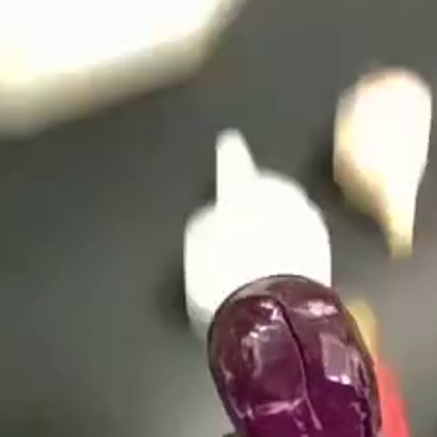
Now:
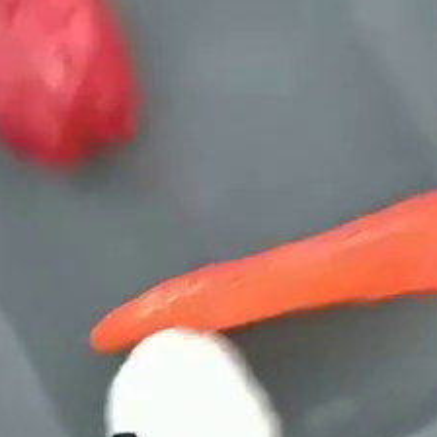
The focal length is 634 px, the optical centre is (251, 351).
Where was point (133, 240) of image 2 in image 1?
out of view
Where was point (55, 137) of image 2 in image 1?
out of view
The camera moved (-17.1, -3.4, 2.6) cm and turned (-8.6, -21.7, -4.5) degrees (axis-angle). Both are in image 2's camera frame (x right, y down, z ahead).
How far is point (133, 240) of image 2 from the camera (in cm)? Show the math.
Match in image 1: out of view, so can't triangulate
Depth by eye ≈ 24.4 cm
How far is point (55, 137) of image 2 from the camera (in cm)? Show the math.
Match in image 1: out of view, so can't triangulate
Depth by eye ≈ 20.3 cm
